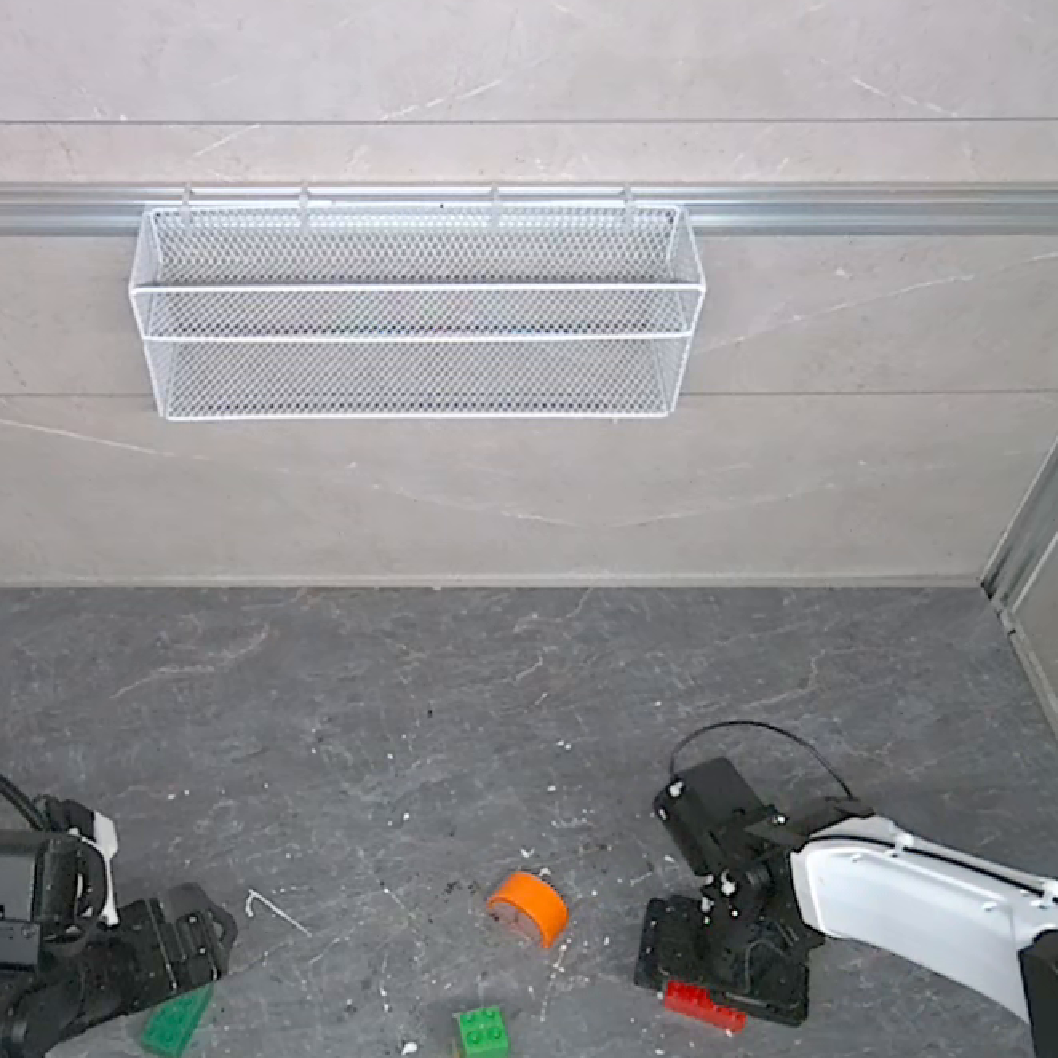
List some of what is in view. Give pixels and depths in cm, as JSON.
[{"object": "long green lego brick", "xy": [170, 1028], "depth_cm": 90.8}, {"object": "white wire mesh basket", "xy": [235, 331], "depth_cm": 95.5}]
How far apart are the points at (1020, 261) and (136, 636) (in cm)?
88.1
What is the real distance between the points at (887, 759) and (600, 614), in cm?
31.3
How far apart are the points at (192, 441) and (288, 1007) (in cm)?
54.4
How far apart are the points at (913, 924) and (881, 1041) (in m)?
0.374
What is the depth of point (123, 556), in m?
1.241
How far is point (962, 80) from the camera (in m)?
0.875
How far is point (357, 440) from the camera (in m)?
1.130
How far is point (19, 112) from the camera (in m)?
0.891
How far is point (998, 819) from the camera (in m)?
1.058
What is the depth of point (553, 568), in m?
1.250
